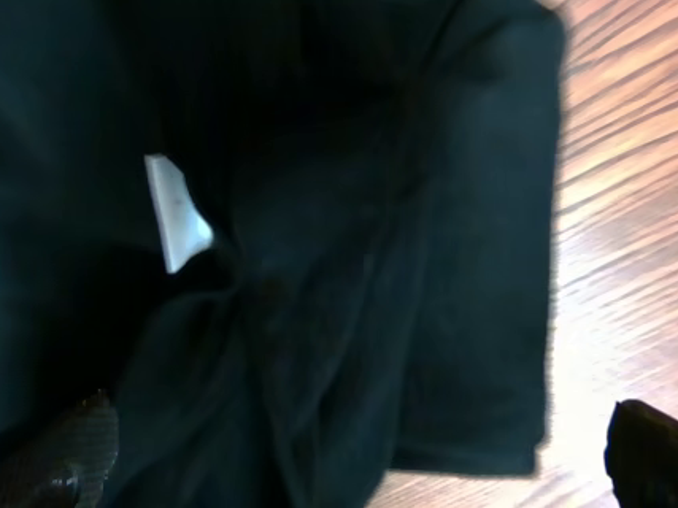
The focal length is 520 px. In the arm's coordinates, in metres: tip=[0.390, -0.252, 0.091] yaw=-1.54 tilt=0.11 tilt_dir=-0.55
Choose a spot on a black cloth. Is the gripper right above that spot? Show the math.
Black cloth: at (334, 75)
Going straight down, the gripper lands at: (348, 270)
Gap right in the image ≈ -0.004 m
Gap up in the image ≈ 0.055 m
Image right, in the arm's axes = (cos(yaw), sin(yaw)) = (cos(-1.54), sin(-1.54)) = (0.031, -1.000)
Image up, in the arm's axes = (-sin(yaw), cos(yaw)) = (1.000, 0.031)
Move = gap right · image right + gap up · image up = -0.004 · (0.031, -1.000) + 0.055 · (1.000, 0.031) = (0.055, 0.006) m
Goal = tip + move = (0.390, -0.252) + (0.055, 0.006) = (0.445, -0.246) m
Distance to move = √(0.055² + 0.006²) = 0.055 m
Lined up (within 0.02 m)? 0.055 ≥ 0.02, so no
